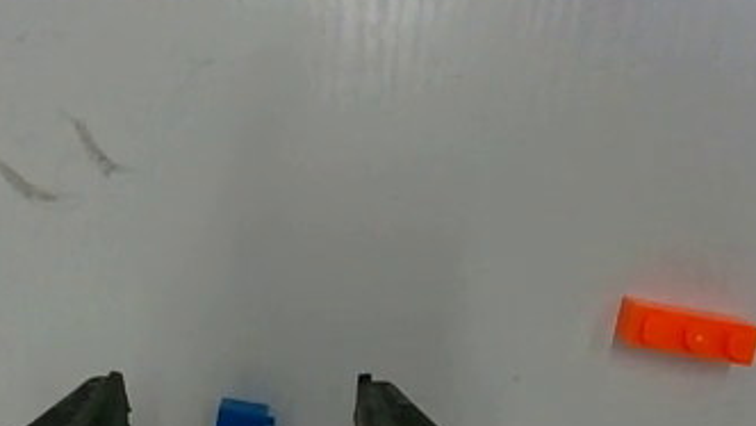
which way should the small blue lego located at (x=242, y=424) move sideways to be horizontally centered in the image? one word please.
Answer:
right
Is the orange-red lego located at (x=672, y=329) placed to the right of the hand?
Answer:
yes
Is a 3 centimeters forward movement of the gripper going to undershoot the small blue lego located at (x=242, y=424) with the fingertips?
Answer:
no
